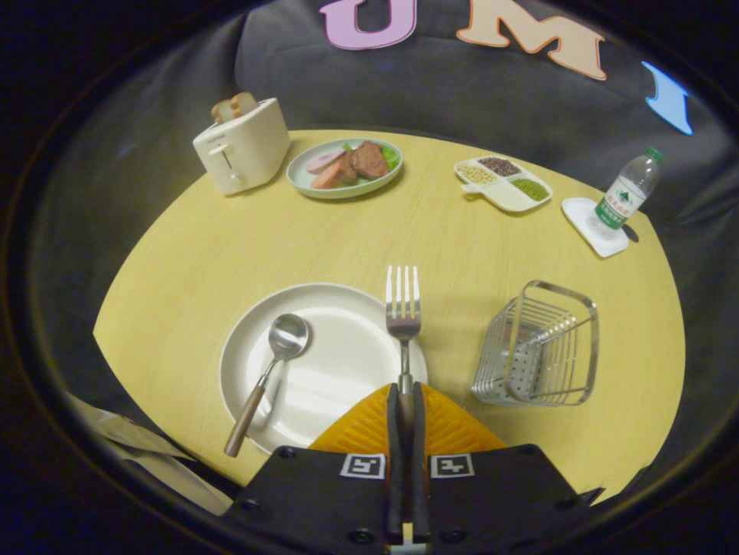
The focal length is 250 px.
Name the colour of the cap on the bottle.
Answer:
The bottle's cap is green.
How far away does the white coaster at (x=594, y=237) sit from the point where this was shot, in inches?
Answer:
Maybe 11.6 in.
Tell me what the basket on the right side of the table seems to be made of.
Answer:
It seems to be made of metal wire with a perforated metal base.
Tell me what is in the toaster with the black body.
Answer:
The toaster is white, not black; it holds bread slices.
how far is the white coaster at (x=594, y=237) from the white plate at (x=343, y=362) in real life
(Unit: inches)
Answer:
They're about 17.5 in apart.
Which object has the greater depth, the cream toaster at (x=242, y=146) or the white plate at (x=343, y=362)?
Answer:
The cream toaster sits farther back.
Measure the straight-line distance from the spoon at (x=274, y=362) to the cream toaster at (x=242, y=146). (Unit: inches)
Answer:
About 15.3 in, straight-line.
